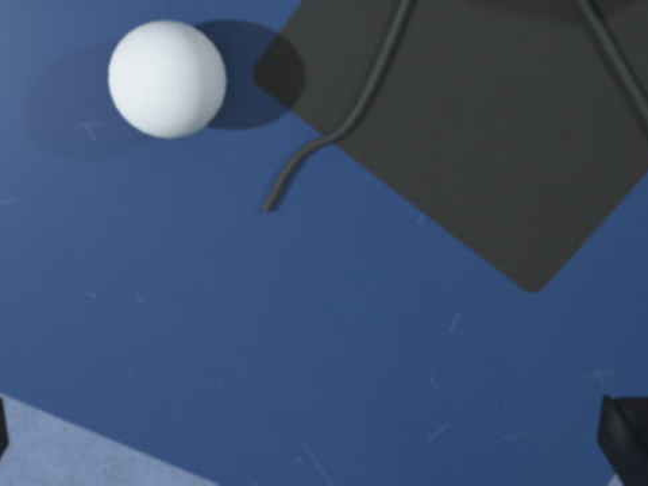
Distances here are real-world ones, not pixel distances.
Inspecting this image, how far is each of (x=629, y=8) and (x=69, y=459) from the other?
1387 mm

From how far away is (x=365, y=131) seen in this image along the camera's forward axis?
1.409 ft

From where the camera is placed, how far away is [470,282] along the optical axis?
0.46 m

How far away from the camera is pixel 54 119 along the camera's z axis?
0.42 meters

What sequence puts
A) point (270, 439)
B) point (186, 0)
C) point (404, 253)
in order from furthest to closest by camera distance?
point (270, 439)
point (404, 253)
point (186, 0)

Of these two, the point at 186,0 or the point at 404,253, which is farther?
the point at 404,253

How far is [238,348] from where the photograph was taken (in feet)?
1.53

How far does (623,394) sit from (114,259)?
31.4 cm

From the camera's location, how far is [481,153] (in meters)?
0.43

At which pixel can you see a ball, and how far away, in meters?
(166,78), 0.363 meters

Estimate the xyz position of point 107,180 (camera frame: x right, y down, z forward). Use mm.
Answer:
(-119, -34, 433)

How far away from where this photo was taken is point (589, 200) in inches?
17.52

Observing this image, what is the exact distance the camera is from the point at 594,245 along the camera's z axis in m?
0.45

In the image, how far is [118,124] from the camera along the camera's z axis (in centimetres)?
42.5

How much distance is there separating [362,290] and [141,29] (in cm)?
18.8

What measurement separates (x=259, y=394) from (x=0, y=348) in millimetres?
154

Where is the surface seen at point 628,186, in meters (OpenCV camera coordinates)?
(0.171, -0.031, 0.443)

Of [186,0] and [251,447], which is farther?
[251,447]
